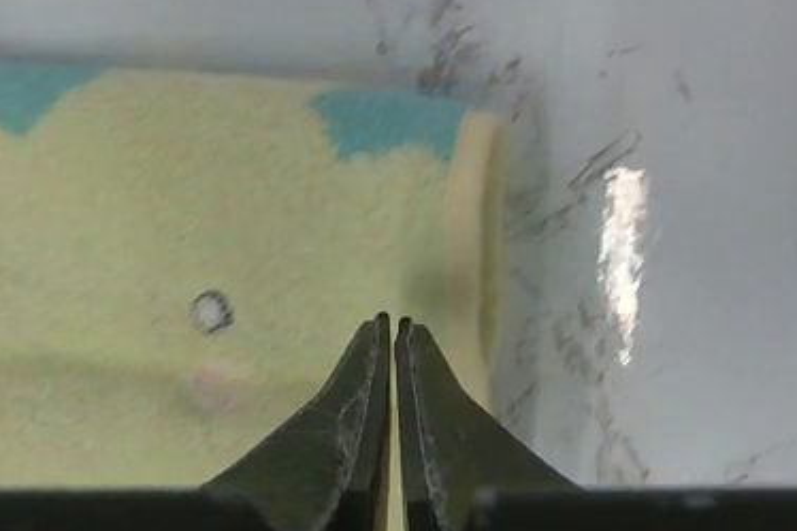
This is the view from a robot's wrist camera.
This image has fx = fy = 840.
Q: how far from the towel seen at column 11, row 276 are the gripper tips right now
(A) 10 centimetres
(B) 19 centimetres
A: (A)
